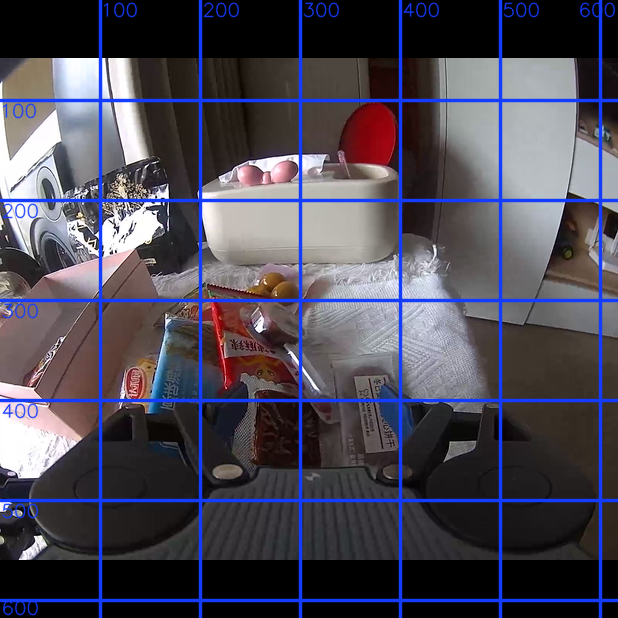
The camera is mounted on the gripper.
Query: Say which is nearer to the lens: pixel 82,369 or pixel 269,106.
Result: pixel 82,369
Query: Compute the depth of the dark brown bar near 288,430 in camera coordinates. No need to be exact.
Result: about 153mm
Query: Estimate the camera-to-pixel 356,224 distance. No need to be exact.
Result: about 287mm
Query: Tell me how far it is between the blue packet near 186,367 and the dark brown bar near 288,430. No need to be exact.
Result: about 71mm
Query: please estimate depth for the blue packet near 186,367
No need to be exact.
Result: about 160mm
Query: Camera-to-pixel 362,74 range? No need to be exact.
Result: about 517mm
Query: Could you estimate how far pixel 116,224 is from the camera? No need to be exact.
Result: about 326mm
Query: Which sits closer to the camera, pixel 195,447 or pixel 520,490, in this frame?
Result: pixel 520,490
